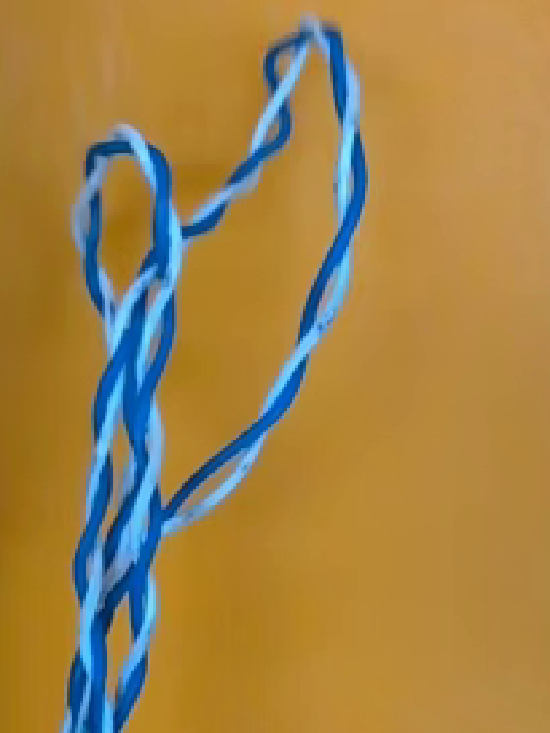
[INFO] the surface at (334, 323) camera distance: 115 millimeters
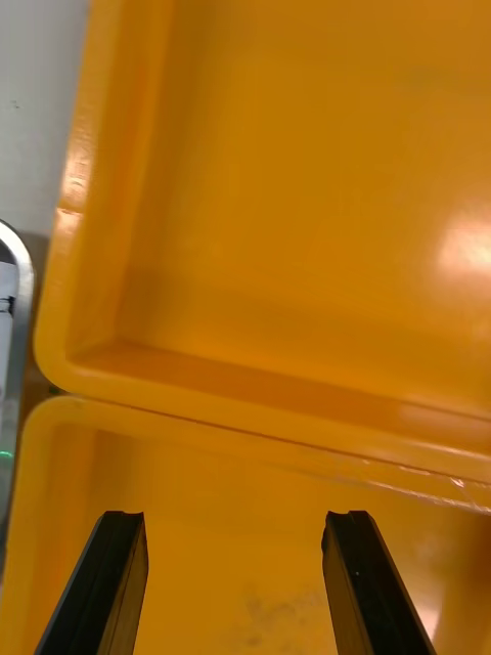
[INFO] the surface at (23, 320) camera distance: 245 millimeters
